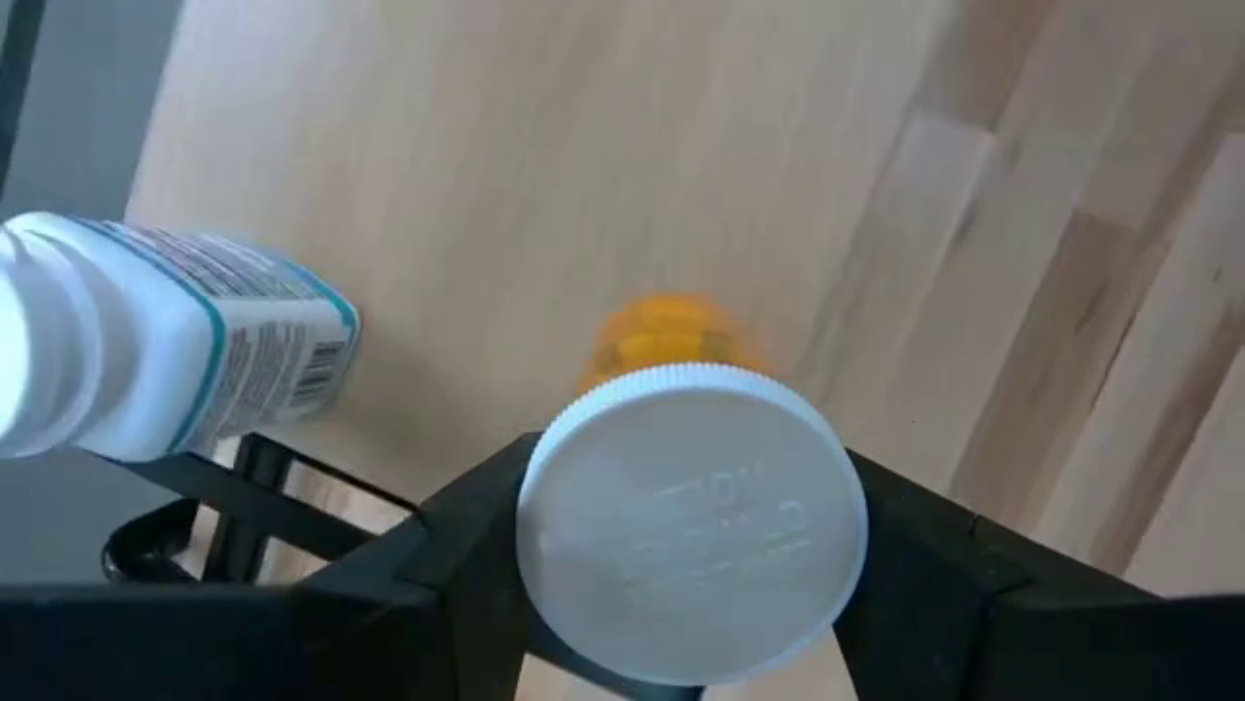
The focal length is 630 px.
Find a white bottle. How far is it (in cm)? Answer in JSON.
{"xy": [179, 341], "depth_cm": 12.2}
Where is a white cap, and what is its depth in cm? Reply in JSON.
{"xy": [693, 522], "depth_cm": 8.6}
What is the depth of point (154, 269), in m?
0.124
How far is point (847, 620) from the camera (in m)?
0.084
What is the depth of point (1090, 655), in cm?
4.7
